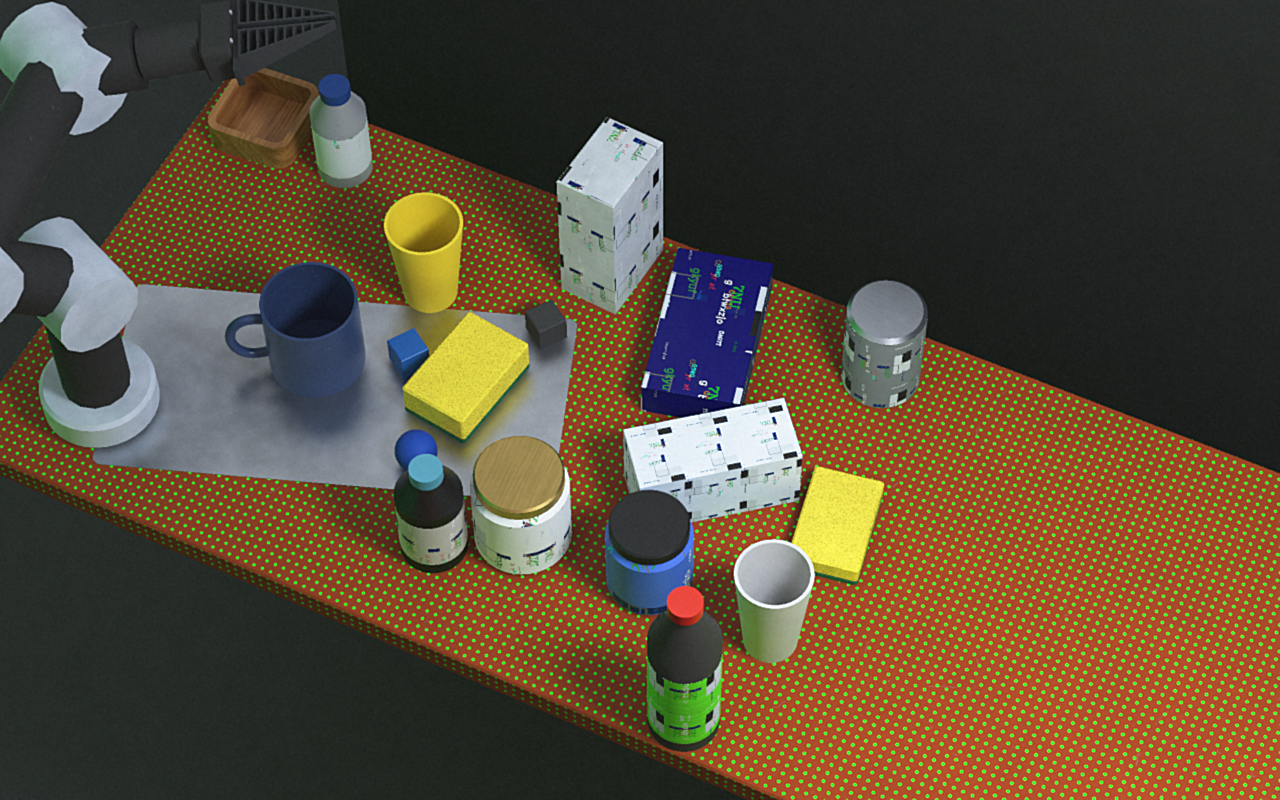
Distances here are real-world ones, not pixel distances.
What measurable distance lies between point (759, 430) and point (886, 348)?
14.0 centimetres

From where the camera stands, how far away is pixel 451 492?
2630 millimetres

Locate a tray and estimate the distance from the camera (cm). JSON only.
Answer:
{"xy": [263, 118], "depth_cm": 299.9}

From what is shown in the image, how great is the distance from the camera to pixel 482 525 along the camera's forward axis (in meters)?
2.650

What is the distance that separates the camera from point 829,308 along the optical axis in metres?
2.865

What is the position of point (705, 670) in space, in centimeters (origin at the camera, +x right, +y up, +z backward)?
(5.5, -22.5, -248.6)

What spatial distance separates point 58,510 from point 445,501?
3.990 feet

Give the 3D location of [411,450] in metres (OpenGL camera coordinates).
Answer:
(-0.209, -0.046, -2.730)

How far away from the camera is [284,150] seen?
2.946 meters

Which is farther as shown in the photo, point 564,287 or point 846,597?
point 564,287

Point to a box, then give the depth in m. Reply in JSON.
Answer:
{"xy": [610, 215], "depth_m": 2.737}

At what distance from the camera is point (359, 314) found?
2775 millimetres

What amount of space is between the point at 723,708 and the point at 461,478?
33.9 centimetres

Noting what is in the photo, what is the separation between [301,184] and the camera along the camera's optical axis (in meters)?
2.954

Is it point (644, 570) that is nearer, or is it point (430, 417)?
point (644, 570)

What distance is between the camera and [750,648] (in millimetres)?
2637

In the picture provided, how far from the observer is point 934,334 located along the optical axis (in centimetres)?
322.0

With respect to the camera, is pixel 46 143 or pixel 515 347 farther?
pixel 515 347

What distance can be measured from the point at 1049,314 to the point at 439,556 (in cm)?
77.4
